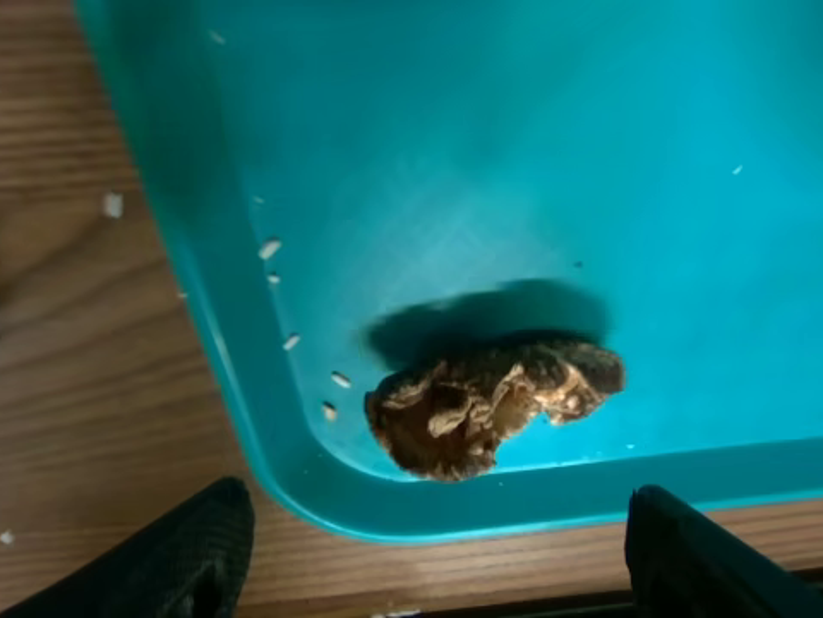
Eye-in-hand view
how far to the teal tray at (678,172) from the fingertips Answer: 9.8 centimeters
